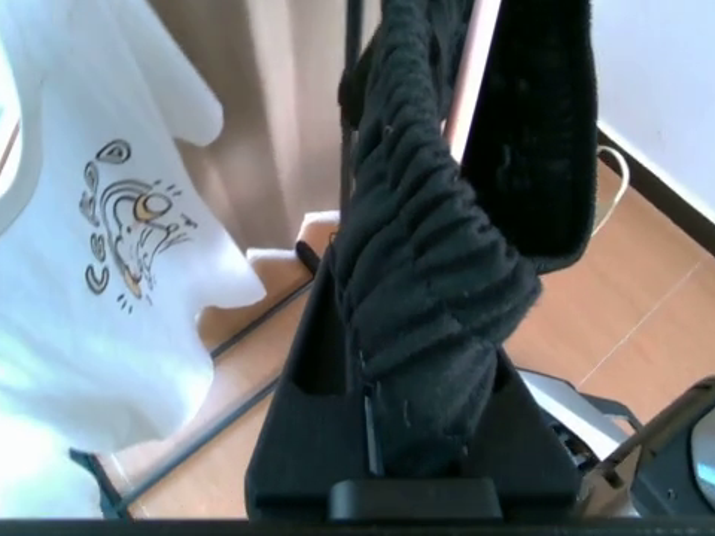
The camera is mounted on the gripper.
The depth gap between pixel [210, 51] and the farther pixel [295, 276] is 707 millimeters.
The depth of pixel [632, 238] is 1535 millimeters.
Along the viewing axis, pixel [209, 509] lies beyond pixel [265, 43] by 402 millimeters.
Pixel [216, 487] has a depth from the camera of 1170 millimeters.
